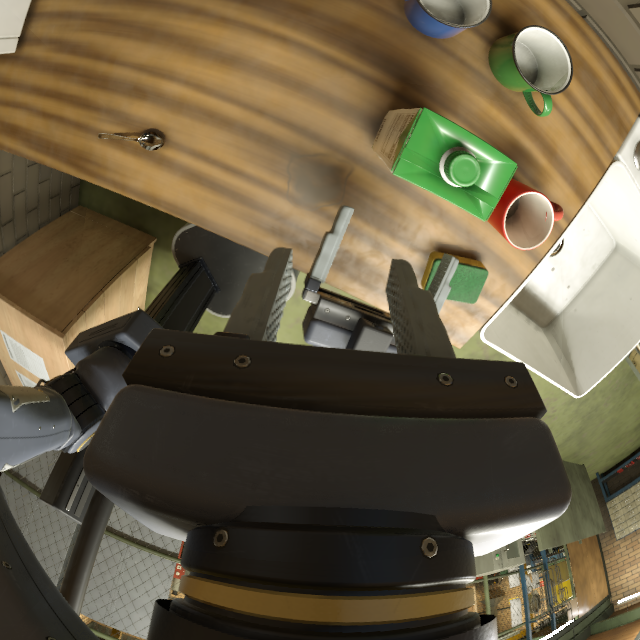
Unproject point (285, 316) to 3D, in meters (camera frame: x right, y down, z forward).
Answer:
(-0.189, -0.019, 1.683)

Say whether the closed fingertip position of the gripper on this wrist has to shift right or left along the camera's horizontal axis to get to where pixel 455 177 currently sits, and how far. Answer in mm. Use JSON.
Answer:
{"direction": "right", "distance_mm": 86}

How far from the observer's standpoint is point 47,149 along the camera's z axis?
1.126ft

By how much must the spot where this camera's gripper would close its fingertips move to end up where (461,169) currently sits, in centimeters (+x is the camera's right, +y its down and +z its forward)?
(9.0, -8.1, 2.5)

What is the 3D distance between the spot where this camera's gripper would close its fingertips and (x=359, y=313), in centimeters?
12.7

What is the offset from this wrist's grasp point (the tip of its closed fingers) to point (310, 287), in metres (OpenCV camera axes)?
(-0.020, -0.003, 0.120)

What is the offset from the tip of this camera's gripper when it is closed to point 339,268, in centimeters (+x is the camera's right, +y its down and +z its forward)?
(1.9, -5.3, 31.4)

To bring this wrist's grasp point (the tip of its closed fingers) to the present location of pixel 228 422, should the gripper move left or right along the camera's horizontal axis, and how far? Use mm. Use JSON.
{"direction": "left", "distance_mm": 29}

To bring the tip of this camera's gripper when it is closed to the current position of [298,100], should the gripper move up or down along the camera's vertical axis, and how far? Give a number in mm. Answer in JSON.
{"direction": "up", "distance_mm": 254}

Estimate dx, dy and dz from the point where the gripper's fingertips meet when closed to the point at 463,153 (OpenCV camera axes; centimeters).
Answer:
(9.0, -9.1, 1.9)

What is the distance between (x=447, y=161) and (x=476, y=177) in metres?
0.024

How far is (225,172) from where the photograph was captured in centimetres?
39.0

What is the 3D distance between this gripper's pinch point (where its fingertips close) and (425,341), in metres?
0.073

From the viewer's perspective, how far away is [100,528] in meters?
0.408

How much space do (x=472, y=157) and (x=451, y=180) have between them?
0.024 metres

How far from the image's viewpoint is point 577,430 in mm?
2361

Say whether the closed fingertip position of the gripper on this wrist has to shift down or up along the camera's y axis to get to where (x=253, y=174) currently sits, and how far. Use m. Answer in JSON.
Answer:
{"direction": "up", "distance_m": 0.176}

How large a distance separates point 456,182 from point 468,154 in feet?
0.076

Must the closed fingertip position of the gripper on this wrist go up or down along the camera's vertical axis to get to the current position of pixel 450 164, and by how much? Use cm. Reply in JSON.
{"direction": "up", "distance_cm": 8.3}

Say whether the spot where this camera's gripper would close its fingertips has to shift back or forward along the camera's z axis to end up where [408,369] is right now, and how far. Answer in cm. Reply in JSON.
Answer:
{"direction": "back", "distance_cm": 8.7}
